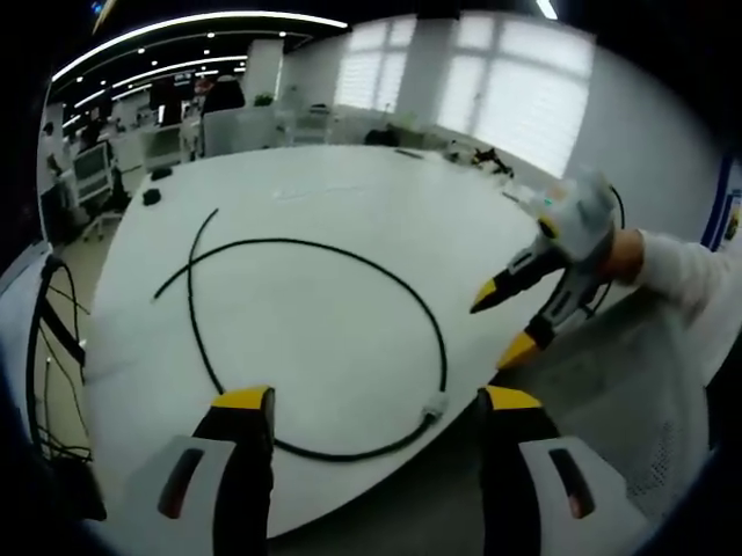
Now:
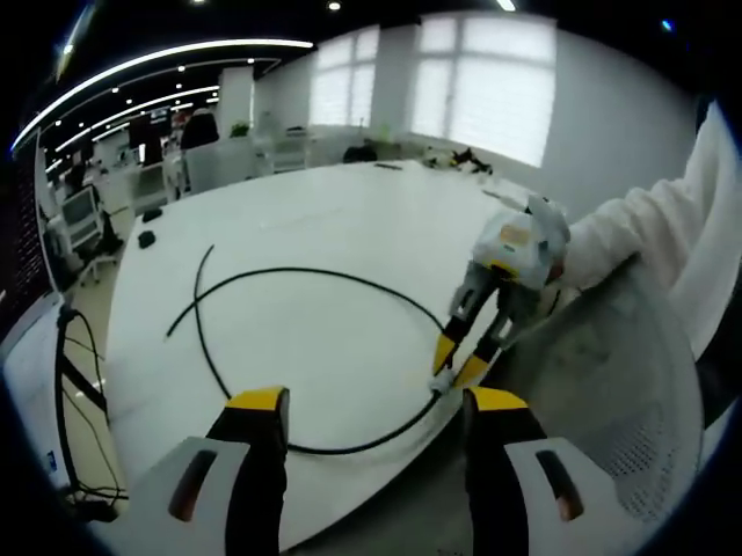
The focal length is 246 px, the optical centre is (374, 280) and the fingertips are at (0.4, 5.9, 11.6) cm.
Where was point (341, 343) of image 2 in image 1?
[339, 329]
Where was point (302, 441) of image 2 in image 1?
[287, 439]
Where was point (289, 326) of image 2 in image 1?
[285, 301]
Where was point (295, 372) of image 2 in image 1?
[284, 353]
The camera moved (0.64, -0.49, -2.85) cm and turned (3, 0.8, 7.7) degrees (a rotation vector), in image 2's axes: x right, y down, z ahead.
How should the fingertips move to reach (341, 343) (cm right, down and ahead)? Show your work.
In image 1: (339, 329)
Lens distortion: small
Without the rotation = (339, 329) rotated by (-3, -0.8, -7.7) degrees = (343, 347)
Parallax in y = 347 - 343 = 4 px, too small to triangulate
Estimated depth ≈ 32.2 cm
Right of the camera ≈ -4.5 cm
Down from the camera ≈ 8.4 cm
Offset = (right, down, depth) - fingertips = (-4.5, 8.4, 32.2) - (0.4, 5.9, 11.6) = (-4.9, 2.5, 20.6) cm
Is that point where the fingertips would close? no
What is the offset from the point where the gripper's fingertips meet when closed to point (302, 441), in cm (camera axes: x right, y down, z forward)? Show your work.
In image 1: (287, 439)
Lens distortion: too large to triangulate
Estimated depth ≈ 20.7 cm
Right of the camera ≈ -7.5 cm
Down from the camera ≈ 16.7 cm
Offset = (right, down, depth) - fingertips = (-7.5, 16.7, 20.7) - (0.4, 5.9, 11.6) = (-7.9, 10.8, 9.1) cm
Is that point where the fingertips would close? no
